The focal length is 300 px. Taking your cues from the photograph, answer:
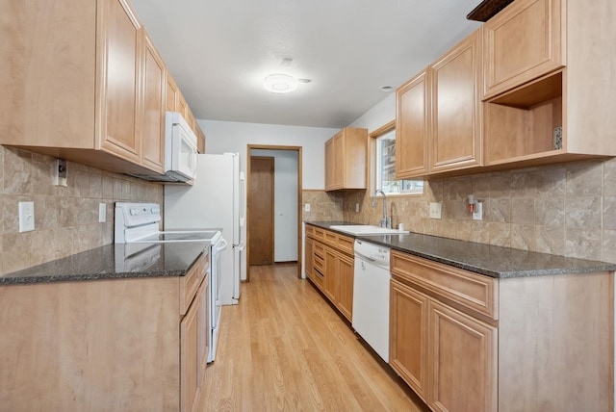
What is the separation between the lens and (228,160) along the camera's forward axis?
3240 mm

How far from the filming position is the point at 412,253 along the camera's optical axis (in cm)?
170

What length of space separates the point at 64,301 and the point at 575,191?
2272mm

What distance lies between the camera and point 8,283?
1.05m

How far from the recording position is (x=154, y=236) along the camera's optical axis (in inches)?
96.7

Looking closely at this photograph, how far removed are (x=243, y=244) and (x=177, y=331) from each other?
2769mm

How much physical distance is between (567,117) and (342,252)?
80.1 inches

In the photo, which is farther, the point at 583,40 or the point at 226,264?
the point at 226,264

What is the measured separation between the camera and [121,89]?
1332 millimetres

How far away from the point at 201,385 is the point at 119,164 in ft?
4.47

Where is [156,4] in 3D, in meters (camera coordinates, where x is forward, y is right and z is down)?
(1.81, -0.92, -1.23)

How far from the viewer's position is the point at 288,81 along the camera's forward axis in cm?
279

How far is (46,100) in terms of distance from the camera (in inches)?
43.8

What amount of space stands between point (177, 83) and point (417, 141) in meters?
2.36

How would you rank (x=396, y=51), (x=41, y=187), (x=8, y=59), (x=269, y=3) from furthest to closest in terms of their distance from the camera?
(x=396, y=51) → (x=269, y=3) → (x=41, y=187) → (x=8, y=59)

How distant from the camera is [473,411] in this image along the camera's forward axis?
1.27m

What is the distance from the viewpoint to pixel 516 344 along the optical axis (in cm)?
120

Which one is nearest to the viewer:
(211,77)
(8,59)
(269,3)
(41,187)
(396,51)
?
(8,59)

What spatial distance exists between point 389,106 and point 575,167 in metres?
2.13

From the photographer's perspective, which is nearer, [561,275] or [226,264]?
[561,275]

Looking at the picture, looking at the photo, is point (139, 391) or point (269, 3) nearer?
point (139, 391)

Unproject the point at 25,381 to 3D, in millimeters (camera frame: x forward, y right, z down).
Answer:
(1082, -1023, 636)

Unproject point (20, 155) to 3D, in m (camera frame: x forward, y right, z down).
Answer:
(1.20, -1.15, -0.20)
